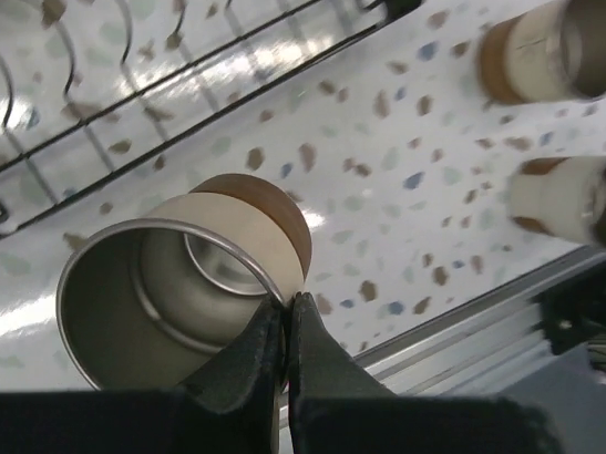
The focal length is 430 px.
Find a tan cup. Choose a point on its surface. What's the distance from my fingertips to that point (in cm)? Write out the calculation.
Where the fingertips would meet: at (292, 298), depth ≈ 14.8 cm
Tan cup: at (583, 200), depth ≈ 31.7 cm
Ahead = object depth - fingertip depth = 31.7 - 14.8 = 16.9 cm
Right of the fingertips ≈ 20.6 cm
Down from the fingertips ≈ -4.4 cm
Distance = sqrt(ahead^2 + right^2 + down^2) = sqrt(16.9^2 + 20.6^2 + (-4.4)^2) = 27.0 cm
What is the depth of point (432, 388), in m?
0.387
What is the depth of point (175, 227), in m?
0.126
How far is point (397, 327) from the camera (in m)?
0.369
